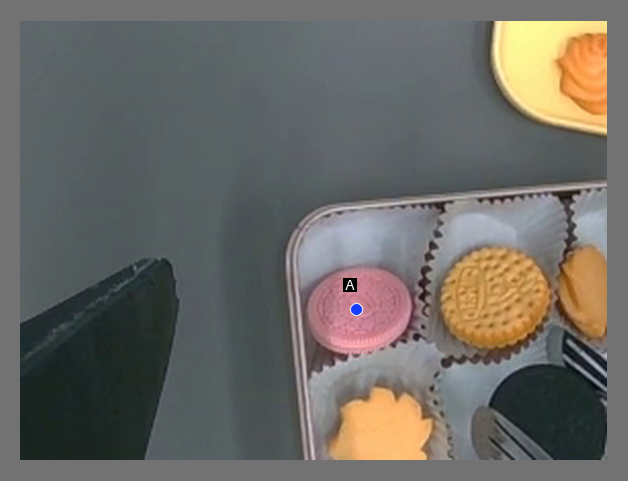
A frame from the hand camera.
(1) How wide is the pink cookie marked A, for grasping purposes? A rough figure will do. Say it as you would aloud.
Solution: Four centimetres.
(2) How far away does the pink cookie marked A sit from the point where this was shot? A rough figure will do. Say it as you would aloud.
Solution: Thirty-four centimetres.
